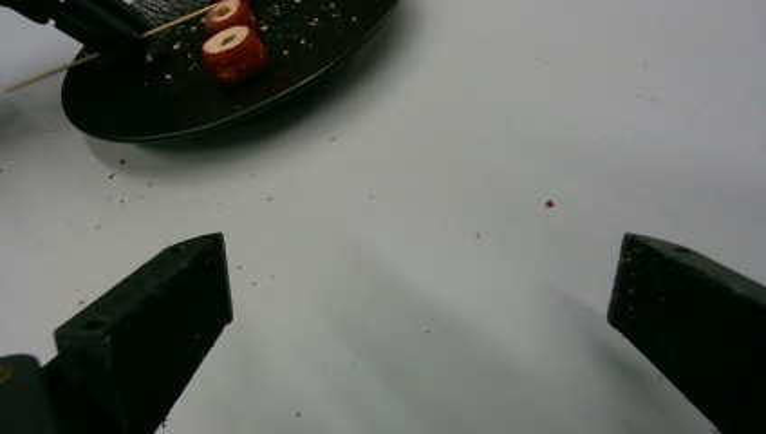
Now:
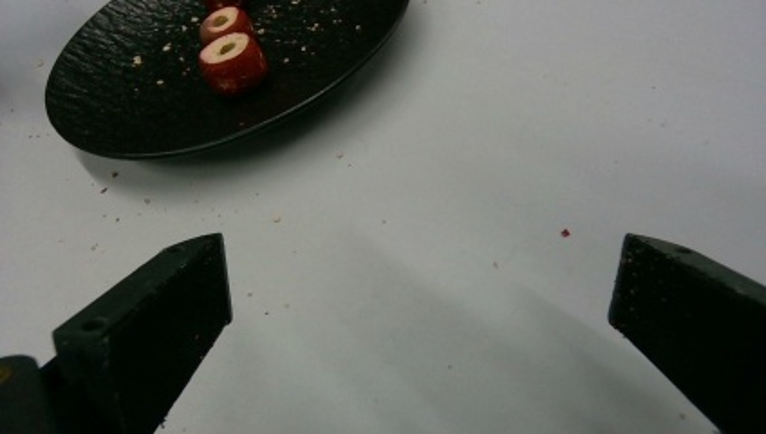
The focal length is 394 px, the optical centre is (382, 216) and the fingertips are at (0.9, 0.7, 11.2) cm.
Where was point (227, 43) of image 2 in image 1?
[229, 35]
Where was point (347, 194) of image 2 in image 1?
[338, 173]
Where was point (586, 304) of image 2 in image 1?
[569, 273]
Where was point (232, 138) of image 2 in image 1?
[227, 120]
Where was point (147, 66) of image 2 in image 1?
[157, 63]
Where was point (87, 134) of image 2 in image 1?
[96, 122]
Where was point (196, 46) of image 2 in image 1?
[202, 42]
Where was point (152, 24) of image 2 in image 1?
[164, 26]
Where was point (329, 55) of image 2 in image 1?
[326, 45]
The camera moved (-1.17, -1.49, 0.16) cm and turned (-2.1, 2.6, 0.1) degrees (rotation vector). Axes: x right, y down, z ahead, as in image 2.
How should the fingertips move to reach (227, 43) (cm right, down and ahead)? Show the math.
Same point in image 1: (229, 35)
Lens distortion: small
Corrected for the turn = (229, 35) rotated by (2.1, -2.6, -0.1) degrees = (205, 14)
Shift in y = 14 - 43 = -29 px
Pixels from centre = 14 - 216 = -202 px
Depth = (focal length · move down - pixels from centre · move ahead) / shift = (394 · (-1.49) - (-202) · 0.16) / (-29) = (-587.06 - (-32.32)) / (-29) = -554.74 / (-29) = 19.1 cm
Right of the camera = (x - centre x) · depth / focal length = (227 - 382) · 19.1 / 394 = -7.5 cm
Down from the camera = (y - centre y) · depth / focal length = (43 - 216) · 19.1 / 394 = -8.4 cm
Offset = (right, down, depth) - fingertips = (-7.5, -8.4, 19.1) - (0.9, 0.7, 11.2) = (-8.4, -9.1, 7.9) cm
Between the fingers? no
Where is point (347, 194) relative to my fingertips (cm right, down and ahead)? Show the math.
Same point in image 1: (338, 173)
Lens distortion: small
Corrected for the turn = (338, 173) rotated by (2.1, -2.6, -0.1) degrees = (319, 158)
Shift in y = 158 - 194 = -36 px
Pixels from centre = 158 - 216 = -58 px
Depth = (focal length · move down - pixels from centre · move ahead) / shift = (394 · (-1.49) - (-58) · 0.16) / (-36) = (-587.06 - (-9.28)) / (-36) = -577.78 / (-36) = 16.0 cm
Right of the camera = (x - centre x) · depth / focal length = (347 - 382) · 16.0 / 394 = -1.4 cm
Down from the camera = (y - centre y) · depth / focal length = (194 - 216) · 16.0 / 394 = -0.9 cm
Offset = (right, down, depth) - fingertips = (-1.4, -0.9, 16.0) - (0.9, 0.7, 11.2) = (-2.3, -1.6, 4.8) cm
Between the fingers? no
